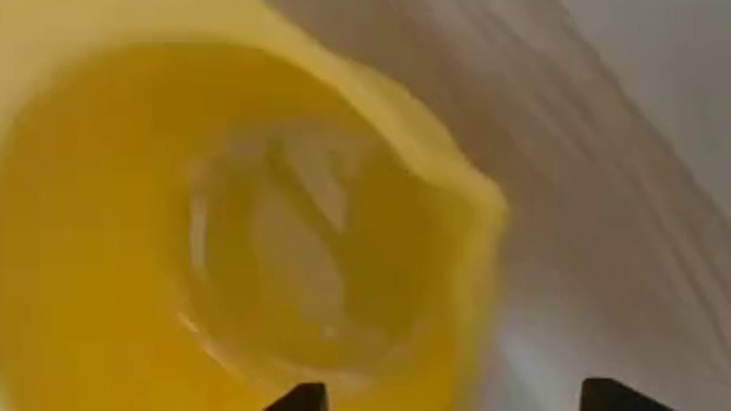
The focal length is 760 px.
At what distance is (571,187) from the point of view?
0.412 feet

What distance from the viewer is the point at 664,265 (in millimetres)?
123

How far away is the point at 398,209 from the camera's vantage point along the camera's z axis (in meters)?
0.132

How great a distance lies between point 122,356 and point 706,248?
0.099 m

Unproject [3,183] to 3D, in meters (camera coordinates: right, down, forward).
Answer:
(-0.051, -0.003, 0.109)

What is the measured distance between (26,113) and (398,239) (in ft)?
0.201

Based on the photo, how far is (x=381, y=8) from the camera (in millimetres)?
131

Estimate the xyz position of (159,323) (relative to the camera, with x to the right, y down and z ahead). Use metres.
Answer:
(-0.037, 0.022, 0.137)

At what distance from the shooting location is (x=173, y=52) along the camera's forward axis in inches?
4.15

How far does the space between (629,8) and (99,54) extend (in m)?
0.078

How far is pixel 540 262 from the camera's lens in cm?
12.9

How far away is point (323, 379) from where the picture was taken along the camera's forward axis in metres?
0.140

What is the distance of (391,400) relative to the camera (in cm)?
13.3

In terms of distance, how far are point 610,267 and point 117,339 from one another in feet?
0.278

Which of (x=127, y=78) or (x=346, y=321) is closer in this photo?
(x=127, y=78)

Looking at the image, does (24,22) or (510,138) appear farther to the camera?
(510,138)

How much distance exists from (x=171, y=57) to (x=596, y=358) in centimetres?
8.4

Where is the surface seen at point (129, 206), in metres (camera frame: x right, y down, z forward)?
(-0.040, 0.000, 0.130)

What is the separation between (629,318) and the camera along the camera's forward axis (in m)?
0.126

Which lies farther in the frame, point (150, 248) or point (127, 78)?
point (150, 248)

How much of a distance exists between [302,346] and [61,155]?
5.4 cm
